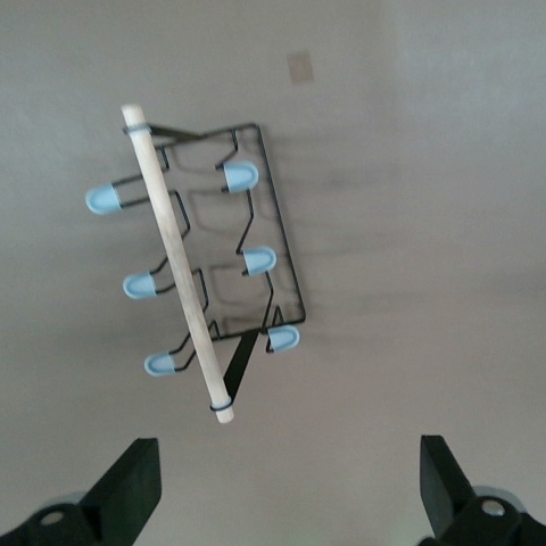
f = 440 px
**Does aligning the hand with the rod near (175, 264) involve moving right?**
No

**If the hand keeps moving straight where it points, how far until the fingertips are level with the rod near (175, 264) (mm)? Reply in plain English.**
The rod near (175, 264): 153 millimetres.

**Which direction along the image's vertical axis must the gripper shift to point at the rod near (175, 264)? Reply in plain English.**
It has to go up to point at the rod near (175, 264).

